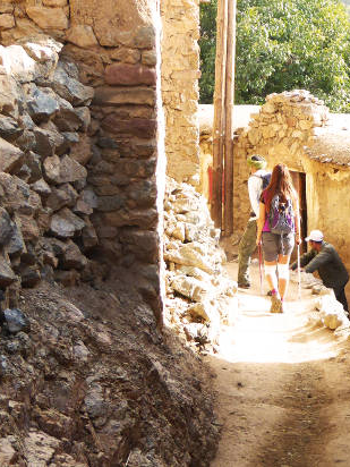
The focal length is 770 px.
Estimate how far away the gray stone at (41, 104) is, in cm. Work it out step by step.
Edges: (33, 90), (50, 119)
Physical size: about 15.7 cm
Size in the image = sqrt((50 - 33)^2 + (119 - 90)^2) = 34 px
Distance from the camera = focal length * physical size / size in the image = 770 * 15.7 / 34 = 355.6 cm
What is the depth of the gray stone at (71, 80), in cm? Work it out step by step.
Edges: (54, 69), (91, 101)
Physical size: about 25.7 cm
Size in the image = sqrt((91 - 54)^2 + (101 - 69)^2) = 49 px
Distance from the camera = focal length * physical size / size in the image = 770 * 25.7 / 49 = 403.9 cm
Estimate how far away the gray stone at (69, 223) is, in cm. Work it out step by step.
Edges: (48, 224), (85, 224)
Physical size: about 18.4 cm
Size in the image = 85 - 48 = 37 px
Distance from the camera = focal length * physical size / size in the image = 770 * 18.4 / 37 = 382.9 cm
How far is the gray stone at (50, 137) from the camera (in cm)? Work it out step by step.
Edges: (34, 146), (68, 146)
Physical size: about 16.2 cm
Size in the image = 68 - 34 = 34 px
Distance from the camera = focal length * physical size / size in the image = 770 * 16.2 / 34 = 366.9 cm
